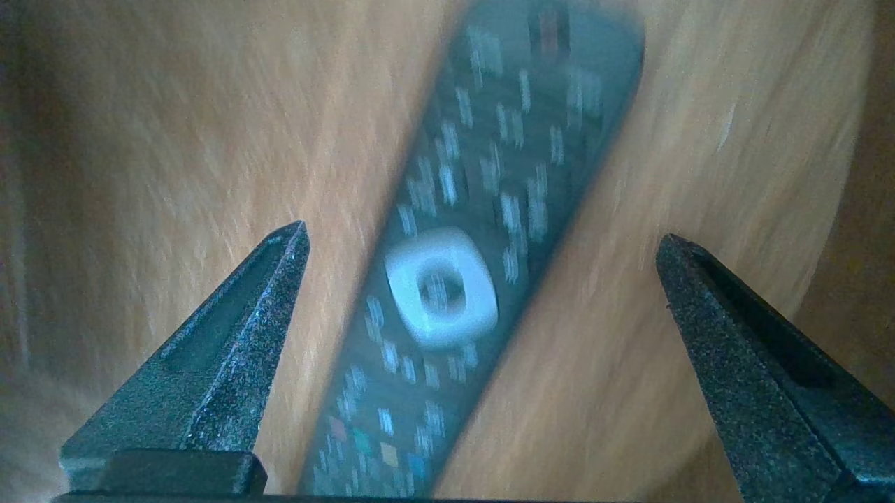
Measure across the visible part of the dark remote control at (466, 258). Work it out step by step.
Real span ≈ 4.7 cm
Edges: (385, 224), (536, 287)
Span in the image = √((536 - 385)² + (287 - 224)²) = 164 px
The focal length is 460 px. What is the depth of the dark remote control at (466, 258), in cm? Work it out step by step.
Depth = focal length × real span / span in the image = 460 × 4.7 / 164 = 13.2 cm
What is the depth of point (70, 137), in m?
0.169
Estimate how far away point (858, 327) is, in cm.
10.8
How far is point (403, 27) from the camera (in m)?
0.132
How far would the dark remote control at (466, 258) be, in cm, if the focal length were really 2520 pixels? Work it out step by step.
Depth = focal length × real span / span in the image = 2520 × 4.7 / 164 = 72.2 cm
